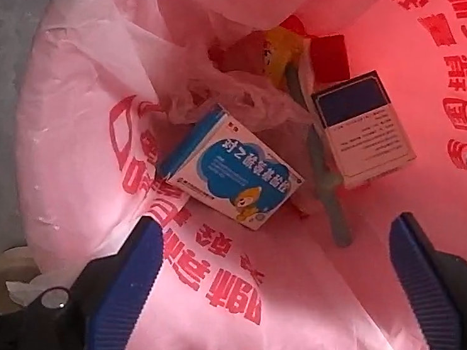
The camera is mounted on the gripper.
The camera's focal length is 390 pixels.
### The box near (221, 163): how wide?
6.0 cm

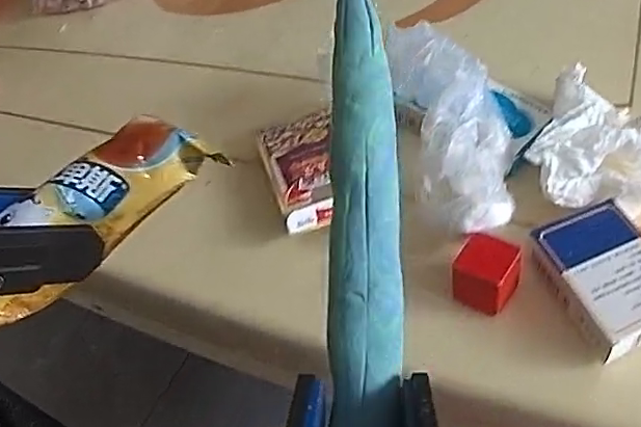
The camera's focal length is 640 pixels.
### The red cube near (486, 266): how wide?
3.7 cm

